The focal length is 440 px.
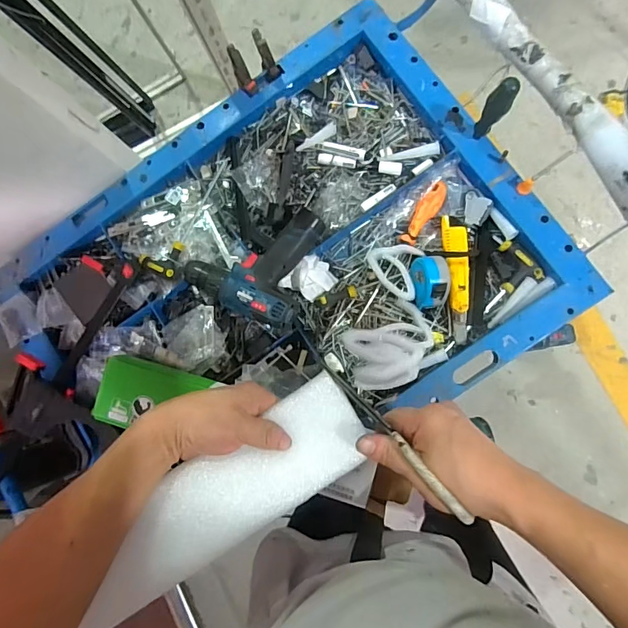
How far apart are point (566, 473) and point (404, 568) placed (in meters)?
1.129

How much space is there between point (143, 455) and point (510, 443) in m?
1.214

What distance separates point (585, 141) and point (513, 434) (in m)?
0.957

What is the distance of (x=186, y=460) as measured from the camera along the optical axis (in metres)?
0.423

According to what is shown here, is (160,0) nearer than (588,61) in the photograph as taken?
No

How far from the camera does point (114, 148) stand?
75.2 cm

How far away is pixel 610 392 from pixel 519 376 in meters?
0.261

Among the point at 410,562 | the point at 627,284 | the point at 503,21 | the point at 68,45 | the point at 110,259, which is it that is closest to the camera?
the point at 410,562

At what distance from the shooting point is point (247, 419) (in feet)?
1.345

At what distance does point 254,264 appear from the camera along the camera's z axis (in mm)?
637

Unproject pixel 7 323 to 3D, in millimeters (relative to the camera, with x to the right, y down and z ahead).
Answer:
(-502, 16, 717)

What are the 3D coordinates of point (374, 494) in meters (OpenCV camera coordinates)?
(0.087, 0.260, 0.629)

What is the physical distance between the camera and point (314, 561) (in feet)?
1.743

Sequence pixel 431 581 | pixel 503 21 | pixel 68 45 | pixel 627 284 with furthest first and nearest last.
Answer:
pixel 627 284 → pixel 68 45 → pixel 503 21 → pixel 431 581

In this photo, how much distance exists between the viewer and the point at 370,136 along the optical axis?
694 mm

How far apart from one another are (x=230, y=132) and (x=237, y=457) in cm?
53.5

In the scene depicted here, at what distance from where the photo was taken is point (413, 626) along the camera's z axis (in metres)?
0.309

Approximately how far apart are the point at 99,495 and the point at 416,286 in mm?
462

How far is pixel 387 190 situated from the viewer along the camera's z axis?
0.668 meters

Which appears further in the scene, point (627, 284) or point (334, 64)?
point (627, 284)

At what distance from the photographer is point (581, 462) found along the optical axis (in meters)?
1.293

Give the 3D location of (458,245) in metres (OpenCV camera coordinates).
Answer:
(0.216, -0.102, 0.651)

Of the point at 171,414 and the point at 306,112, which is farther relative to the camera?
the point at 306,112
